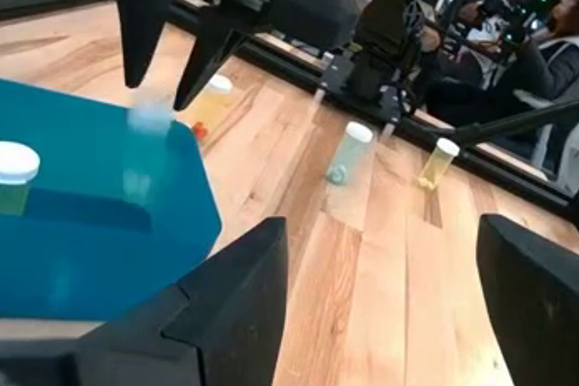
Prompt: which way from the gripper is the pill bottles seen at (9,177) in the image, left or right?
Response: left

Prompt: The pill bottles seen at (9,177) won't move. To reach it, does the basket seen at (55,260) go up or down in the image?
Response: up

Prompt: Need to move the gripper toward the basket seen at (55,260) — which way sideways should it go?
Response: left

